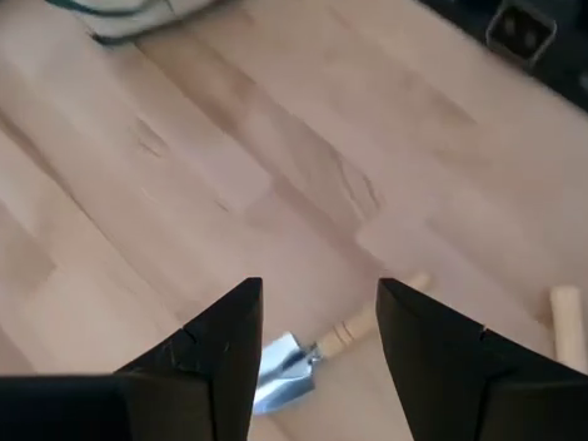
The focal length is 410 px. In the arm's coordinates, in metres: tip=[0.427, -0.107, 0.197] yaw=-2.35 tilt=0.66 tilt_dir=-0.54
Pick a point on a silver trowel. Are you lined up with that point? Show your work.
Silver trowel: at (289, 373)
Where the gripper would land if lowered straight down: (350, 330)
Offset right in the picture ~ -0.043 m
Offset up in the picture ~ -0.030 m
Picture right, in the arm's axes = (cos(yaw), sin(yaw)) = (cos(-2.35), sin(-2.35)) = (-0.703, -0.711)
Picture up, in the arm's axes = (-sin(yaw), cos(yaw)) = (0.711, -0.703)
Move = offset right * picture right + offset up * picture up = -0.043 * (-0.703, -0.711) + (-0.030) * (0.711, -0.703) = (0.009, 0.052) m
New position = tip + move = (0.427, -0.107) + (0.009, 0.052) = (0.436, -0.055) m
Distance to move = sqrt(0.009**2 + 0.052**2) = 0.053 m
Lined up (within 0.02 m)? 0.053 >= 0.02, so no
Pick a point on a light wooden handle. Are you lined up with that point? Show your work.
Light wooden handle: at (358, 327)
Where the gripper would land if lowered straight down: (350, 330)
Offset right in the picture ~ 0.006 m
Offset up in the picture ~ 0.002 m
Picture right, in the arm's axes = (cos(yaw), sin(yaw)) = (cos(-2.35), sin(-2.35)) = (-0.703, -0.711)
Picture up, in the arm's axes = (-sin(yaw), cos(yaw)) = (0.711, -0.703)
Move = offset right * picture right + offset up * picture up = 0.006 * (-0.703, -0.711) + 0.002 * (0.711, -0.703) = (-0.003, -0.006) m
New position = tip + move = (0.427, -0.107) + (-0.003, -0.006) = (0.424, -0.113) m
Distance to move = sqrt((-0.003)**2 + (-0.006)**2) = 0.007 m
Lined up (within 0.02 m)? 0.007 < 0.02, so yes
